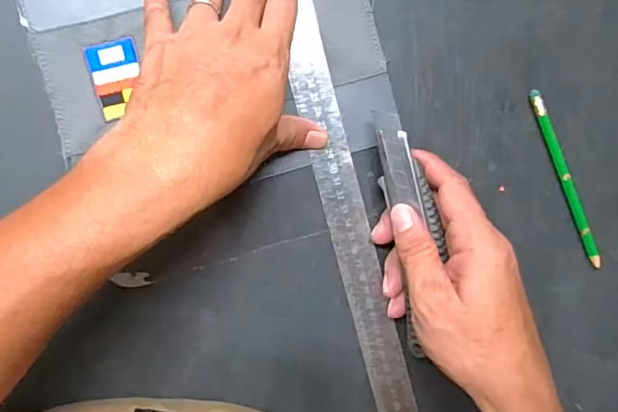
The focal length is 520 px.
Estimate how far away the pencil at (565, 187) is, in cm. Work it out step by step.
Edge pixels: (532, 91), (598, 268)
Actual span across the view ≈ 13.7 cm
Span in the image = √((598 − 532)² + (268 − 91)²) = 189 px
Depth = focal length × actual span ÷ span in the image = 520 × 13.7 ÷ 189 = 37.7 cm
